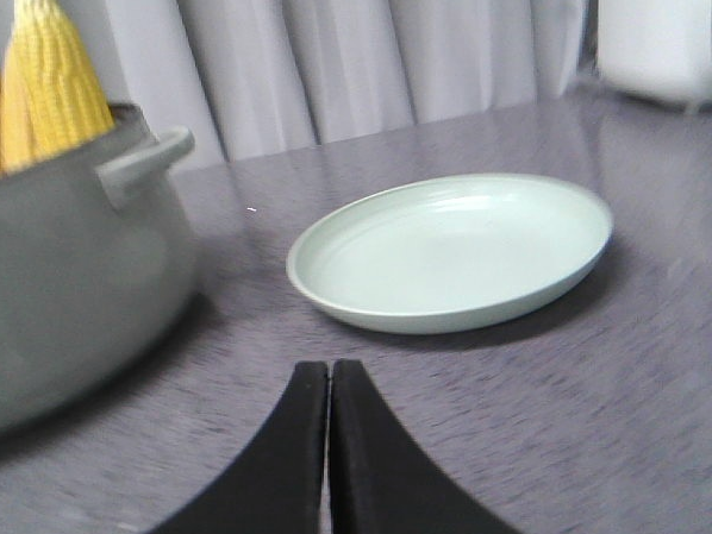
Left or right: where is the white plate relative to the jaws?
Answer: Right
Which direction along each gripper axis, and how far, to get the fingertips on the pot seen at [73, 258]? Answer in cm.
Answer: Left 13.1 centimetres, then down 3.9 centimetres, then forward 18.5 centimetres
